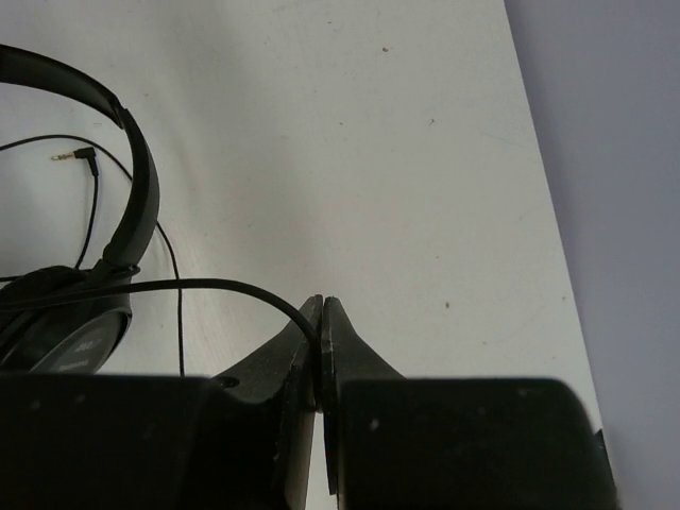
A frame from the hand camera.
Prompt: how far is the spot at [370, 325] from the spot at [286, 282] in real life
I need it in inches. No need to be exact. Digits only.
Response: 4

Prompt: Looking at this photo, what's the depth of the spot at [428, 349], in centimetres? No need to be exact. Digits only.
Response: 46

